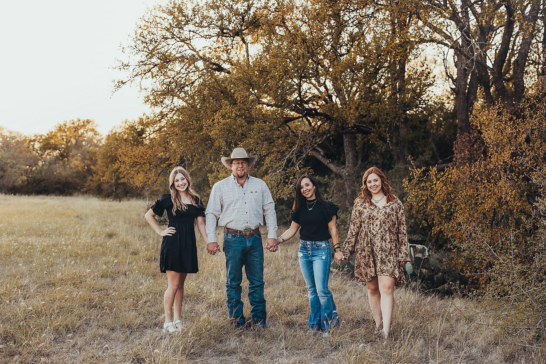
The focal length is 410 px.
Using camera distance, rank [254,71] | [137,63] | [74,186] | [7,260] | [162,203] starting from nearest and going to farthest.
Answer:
[162,203] < [7,260] < [254,71] < [137,63] < [74,186]

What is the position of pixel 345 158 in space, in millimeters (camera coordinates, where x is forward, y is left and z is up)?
(13938, -2463, 796)

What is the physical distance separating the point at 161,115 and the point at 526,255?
1091 centimetres

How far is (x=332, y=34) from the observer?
1014 cm

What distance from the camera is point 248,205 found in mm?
4727

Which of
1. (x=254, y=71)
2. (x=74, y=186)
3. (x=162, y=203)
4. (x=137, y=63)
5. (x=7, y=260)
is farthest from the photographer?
(x=74, y=186)

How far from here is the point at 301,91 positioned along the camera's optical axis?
11.0 metres

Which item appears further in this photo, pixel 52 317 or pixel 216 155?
pixel 216 155

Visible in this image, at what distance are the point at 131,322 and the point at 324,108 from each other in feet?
24.4

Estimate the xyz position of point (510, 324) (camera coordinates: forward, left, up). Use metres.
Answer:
(5.07, -2.93, -1.76)

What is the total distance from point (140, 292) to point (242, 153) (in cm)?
292

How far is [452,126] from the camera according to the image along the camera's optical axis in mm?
13148

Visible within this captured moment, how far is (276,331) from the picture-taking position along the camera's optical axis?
483 cm

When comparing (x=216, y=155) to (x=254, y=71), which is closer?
(x=254, y=71)

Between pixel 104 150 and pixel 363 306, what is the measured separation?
24.4 meters

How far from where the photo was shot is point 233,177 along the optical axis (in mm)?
4867

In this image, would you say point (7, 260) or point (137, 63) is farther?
point (137, 63)

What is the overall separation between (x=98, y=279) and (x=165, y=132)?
7.26 meters

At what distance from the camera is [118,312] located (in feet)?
17.4

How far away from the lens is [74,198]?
27.0 meters

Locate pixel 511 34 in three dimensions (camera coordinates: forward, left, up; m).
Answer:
(9.71, -5.64, 3.49)

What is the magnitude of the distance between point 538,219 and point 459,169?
2.64 m

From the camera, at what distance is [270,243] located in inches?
184
